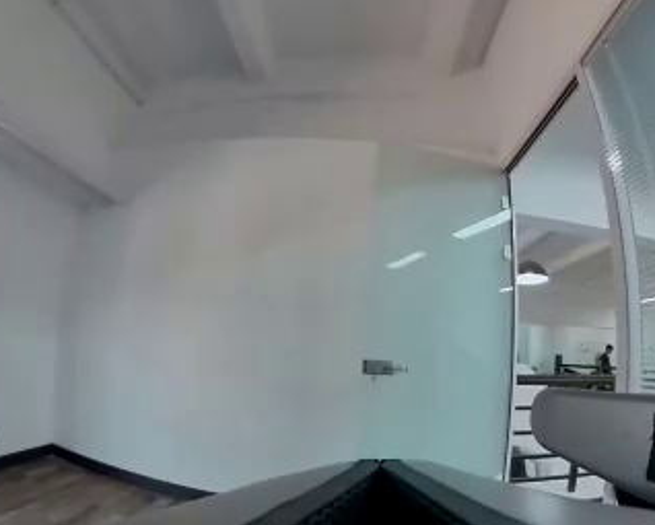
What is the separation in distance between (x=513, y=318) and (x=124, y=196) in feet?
9.144

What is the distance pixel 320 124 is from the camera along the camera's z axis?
2255 millimetres

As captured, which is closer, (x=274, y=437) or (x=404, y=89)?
(x=274, y=437)

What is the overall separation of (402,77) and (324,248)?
159.8 centimetres

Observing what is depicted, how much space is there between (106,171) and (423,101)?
2.518m

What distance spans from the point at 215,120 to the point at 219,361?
6.010 ft

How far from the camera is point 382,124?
7.293 ft

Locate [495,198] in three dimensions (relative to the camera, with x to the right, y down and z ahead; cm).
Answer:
(102.5, -42.4, 176.7)

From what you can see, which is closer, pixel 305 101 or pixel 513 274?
pixel 513 274

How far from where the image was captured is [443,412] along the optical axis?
1.459 meters

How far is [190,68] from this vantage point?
2.491m

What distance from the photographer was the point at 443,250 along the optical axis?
1.695 meters

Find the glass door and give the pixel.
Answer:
(439, 340)

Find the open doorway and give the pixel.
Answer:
(540, 324)

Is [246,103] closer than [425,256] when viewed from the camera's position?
No

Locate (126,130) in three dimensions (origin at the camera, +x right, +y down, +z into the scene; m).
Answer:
(-1.739, -1.168, 2.472)

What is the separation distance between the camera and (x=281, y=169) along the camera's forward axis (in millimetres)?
2084

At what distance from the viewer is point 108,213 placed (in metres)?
2.184

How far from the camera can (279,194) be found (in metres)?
2.035
